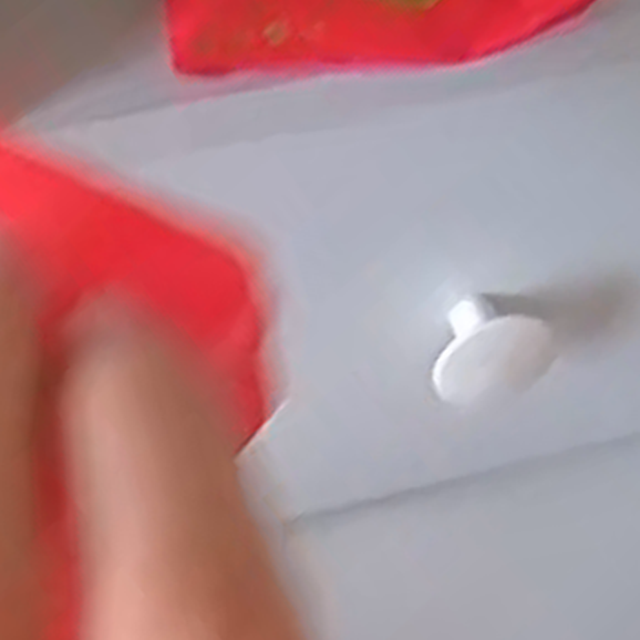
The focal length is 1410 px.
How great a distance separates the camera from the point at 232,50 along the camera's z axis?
0.242 meters

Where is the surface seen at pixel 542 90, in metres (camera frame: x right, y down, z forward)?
(0.044, -0.046, 0.279)

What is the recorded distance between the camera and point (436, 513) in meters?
0.413

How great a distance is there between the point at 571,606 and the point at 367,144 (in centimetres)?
20.4

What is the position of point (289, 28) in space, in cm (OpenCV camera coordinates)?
(-0.5, -5.1, 24.5)

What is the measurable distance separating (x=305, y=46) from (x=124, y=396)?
0.466ft

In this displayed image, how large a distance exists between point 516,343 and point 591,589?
14.4cm

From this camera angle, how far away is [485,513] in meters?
0.416

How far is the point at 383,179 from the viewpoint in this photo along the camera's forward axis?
0.919 feet

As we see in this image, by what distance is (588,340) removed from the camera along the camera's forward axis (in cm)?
34.2

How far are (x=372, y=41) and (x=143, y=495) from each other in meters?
0.155

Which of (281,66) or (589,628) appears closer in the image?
(281,66)

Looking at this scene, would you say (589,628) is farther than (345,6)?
Yes

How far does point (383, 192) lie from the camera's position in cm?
28.2

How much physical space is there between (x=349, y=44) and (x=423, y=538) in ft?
0.667

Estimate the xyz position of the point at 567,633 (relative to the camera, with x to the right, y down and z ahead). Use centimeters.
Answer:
(7.4, 9.4, 42.7)

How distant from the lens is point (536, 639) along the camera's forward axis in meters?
0.427

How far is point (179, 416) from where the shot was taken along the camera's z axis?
11.4 cm

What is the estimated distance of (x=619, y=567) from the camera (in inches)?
16.64
